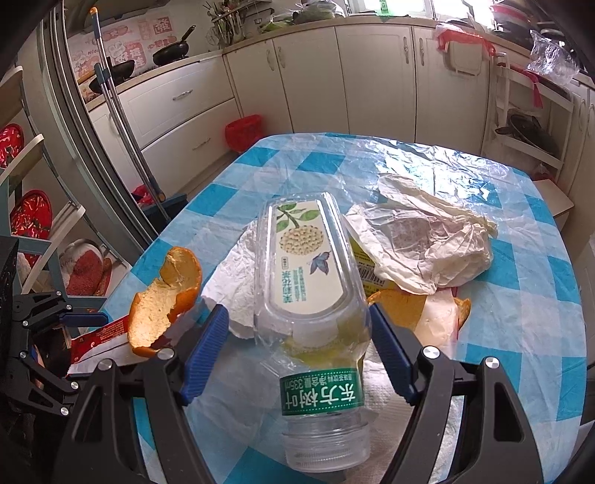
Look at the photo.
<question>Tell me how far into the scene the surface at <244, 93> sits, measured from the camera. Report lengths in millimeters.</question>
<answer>It's roughly 1180 millimeters from the lens.</answer>
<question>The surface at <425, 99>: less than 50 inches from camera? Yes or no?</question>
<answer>yes</answer>
